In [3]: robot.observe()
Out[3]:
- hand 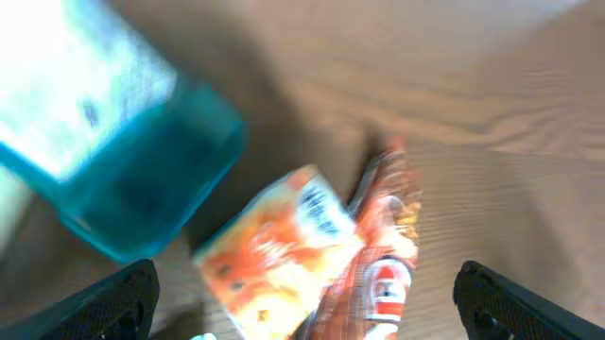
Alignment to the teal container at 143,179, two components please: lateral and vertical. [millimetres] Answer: left 58 mm, up 20 mm
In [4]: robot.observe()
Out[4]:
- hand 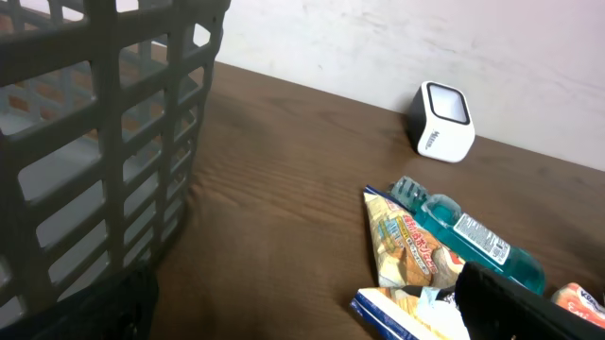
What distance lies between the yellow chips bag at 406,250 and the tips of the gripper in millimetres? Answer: ~205 mm
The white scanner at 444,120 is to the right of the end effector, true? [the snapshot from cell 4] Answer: yes
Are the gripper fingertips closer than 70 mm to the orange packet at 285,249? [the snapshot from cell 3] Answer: yes
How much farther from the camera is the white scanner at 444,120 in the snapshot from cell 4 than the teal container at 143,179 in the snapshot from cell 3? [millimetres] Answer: 361 mm
